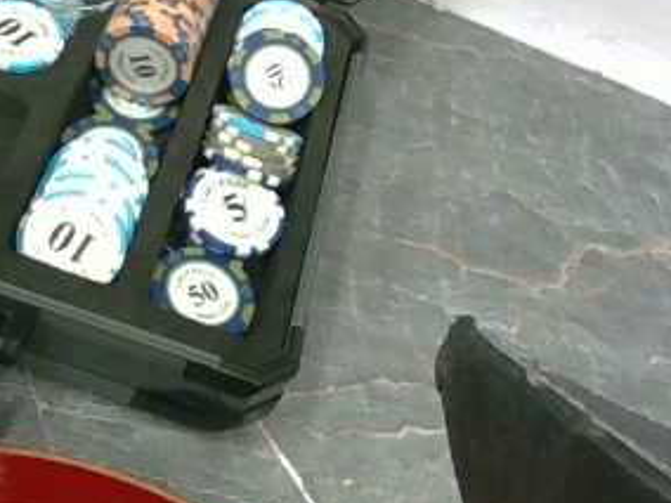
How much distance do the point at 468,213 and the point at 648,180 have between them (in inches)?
4.62

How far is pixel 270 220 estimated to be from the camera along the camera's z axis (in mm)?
390

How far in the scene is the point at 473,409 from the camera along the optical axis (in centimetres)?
14.0

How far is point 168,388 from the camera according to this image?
1.148 ft

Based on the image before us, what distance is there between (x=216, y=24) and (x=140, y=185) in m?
0.097

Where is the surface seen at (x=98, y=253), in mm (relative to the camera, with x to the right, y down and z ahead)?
(-85, 1, 355)

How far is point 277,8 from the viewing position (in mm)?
453

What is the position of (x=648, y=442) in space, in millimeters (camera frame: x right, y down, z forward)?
(29, 18, 105)

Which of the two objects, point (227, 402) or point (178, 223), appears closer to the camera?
point (227, 402)

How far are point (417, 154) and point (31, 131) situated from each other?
21.0 centimetres

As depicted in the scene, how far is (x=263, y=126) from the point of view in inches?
16.20

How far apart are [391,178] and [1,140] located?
7.77 inches

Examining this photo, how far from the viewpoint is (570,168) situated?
54.7 cm

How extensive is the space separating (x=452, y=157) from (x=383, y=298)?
0.343 feet

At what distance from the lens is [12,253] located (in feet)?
1.098

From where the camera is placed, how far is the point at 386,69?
545 millimetres

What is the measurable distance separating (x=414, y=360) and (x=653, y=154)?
0.219 metres

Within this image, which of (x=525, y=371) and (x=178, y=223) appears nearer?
(x=525, y=371)

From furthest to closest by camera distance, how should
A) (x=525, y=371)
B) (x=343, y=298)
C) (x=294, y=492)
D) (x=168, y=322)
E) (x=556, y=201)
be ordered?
1. (x=556, y=201)
2. (x=343, y=298)
3. (x=294, y=492)
4. (x=168, y=322)
5. (x=525, y=371)

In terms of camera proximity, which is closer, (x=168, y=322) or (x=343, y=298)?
(x=168, y=322)

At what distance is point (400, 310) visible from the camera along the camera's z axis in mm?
448

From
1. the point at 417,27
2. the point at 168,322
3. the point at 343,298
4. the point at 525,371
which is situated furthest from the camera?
the point at 417,27

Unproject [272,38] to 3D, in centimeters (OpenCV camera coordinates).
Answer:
(-2.8, -9.1, 43.6)
